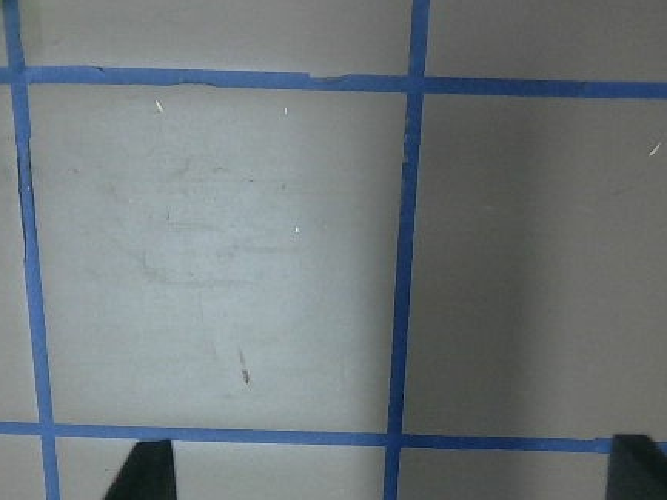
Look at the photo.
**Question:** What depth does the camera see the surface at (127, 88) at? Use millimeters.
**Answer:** I'd estimate 432 millimeters.

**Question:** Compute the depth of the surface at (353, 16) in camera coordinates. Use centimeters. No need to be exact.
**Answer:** Depth: 42 centimeters.

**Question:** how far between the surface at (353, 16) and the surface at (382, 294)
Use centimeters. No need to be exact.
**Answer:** Around 17 centimeters, point to point.

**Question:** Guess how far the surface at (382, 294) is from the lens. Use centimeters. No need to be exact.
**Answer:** That's 46 centimeters.

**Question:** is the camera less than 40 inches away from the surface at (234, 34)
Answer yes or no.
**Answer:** yes

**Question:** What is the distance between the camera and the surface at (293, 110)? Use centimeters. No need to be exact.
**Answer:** Around 43 centimeters.

